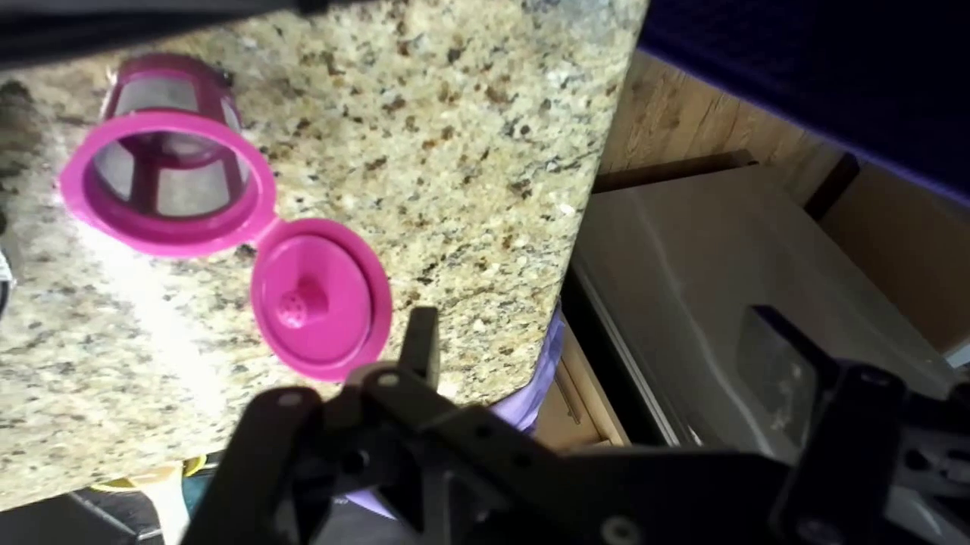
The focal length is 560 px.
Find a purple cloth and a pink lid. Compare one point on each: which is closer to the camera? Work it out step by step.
Purple cloth: at (517, 409), depth ≈ 48.0 cm
Pink lid: at (321, 290), depth ≈ 16.7 cm
Compare the depths: 16.7 < 48.0
Answer: pink lid
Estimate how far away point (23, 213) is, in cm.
19.9
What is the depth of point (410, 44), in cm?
19.8
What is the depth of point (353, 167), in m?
0.23
